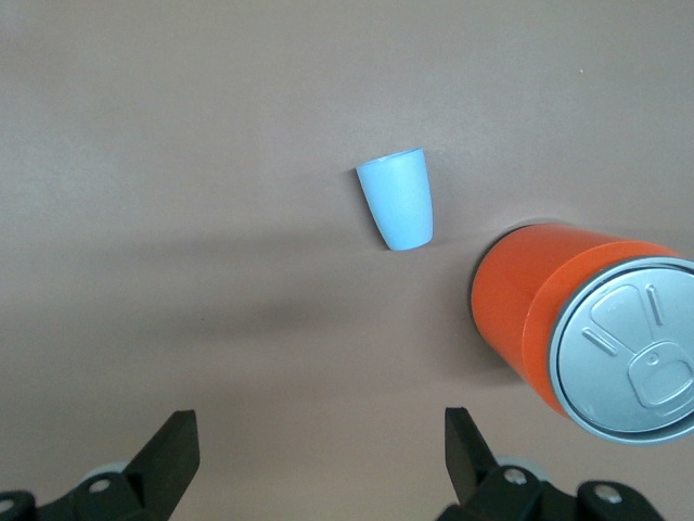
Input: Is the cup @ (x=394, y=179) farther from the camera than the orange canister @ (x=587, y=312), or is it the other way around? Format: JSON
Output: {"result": "cup"}
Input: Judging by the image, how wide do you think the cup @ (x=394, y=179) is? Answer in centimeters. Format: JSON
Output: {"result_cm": 6.9}
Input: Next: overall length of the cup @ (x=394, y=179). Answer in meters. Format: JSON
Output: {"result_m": 0.110}
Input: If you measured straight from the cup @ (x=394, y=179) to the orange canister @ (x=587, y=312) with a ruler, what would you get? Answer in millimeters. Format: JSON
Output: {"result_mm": 228}
